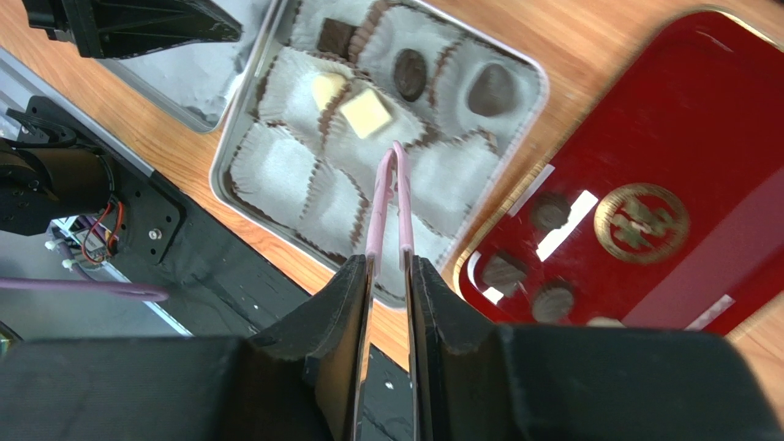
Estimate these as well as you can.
How much further along its pointing direction must the tool tip go to reach the level of the red tray at column 668, row 163, in millimetres? Just the number.
113
is the red tray at column 668, row 163 left of the jaws
(yes/no)
no
